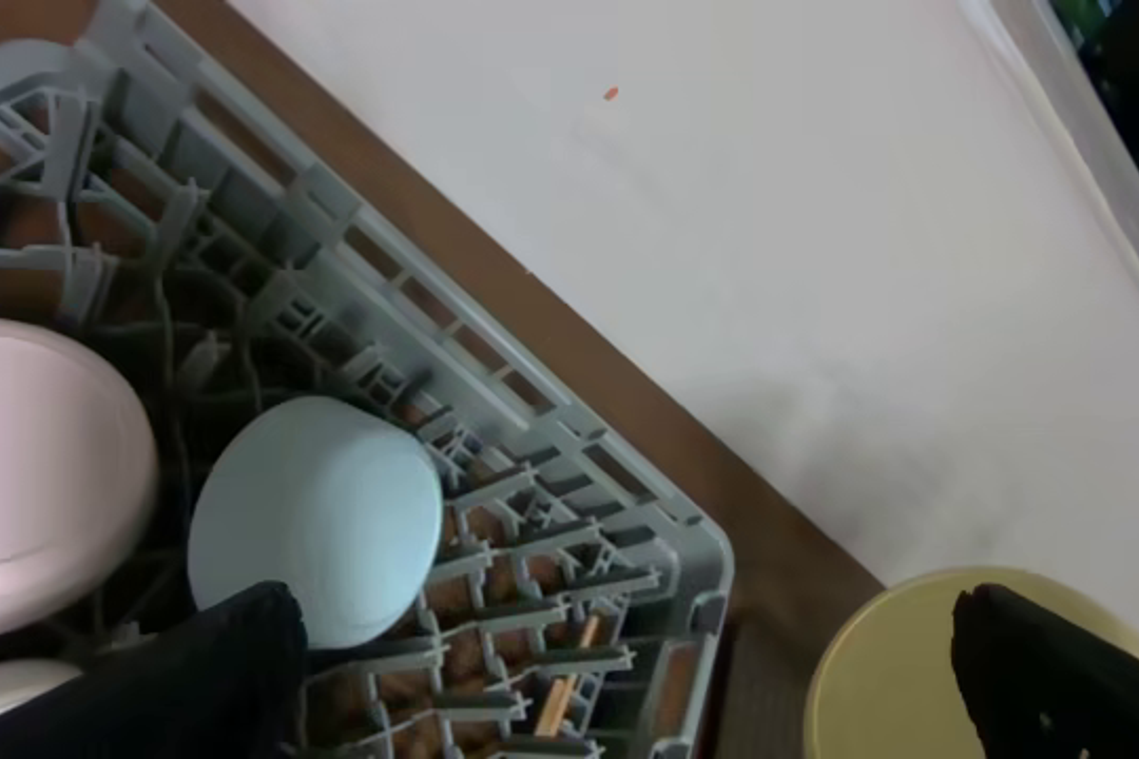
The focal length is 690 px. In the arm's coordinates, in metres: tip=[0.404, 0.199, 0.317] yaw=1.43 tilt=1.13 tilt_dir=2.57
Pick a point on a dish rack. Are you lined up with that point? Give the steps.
Dish rack: pixel (157, 230)
Going straight down, the gripper lands at: (142, 709)
Error right in the image ~ -0.065 m (as if seen from straight overhead; perspective puts the point's pixel right of the landing spot)
Error up in the image ~ 0.221 m
Image right, in the arm's axes = (cos(yaw), sin(yaw)) = (cos(1.43), sin(1.43)) = (0.140, 0.990)
Image up, in the arm's axes = (-sin(yaw), cos(yaw)) = (-0.990, 0.140)
Move = error right * image right + error up * image up = -0.065 * (0.140, 0.990) + 0.221 * (-0.990, 0.140) = (-0.228, -0.033) m
Target = tip + move = (0.404, 0.199) + (-0.228, -0.033) = (0.176, 0.166) m
Length of the move = sqrt((-0.228)**2 + (-0.033)**2) = 0.230 m
Lined up (within 0.02 m)? 0.230 >= 0.02, so no
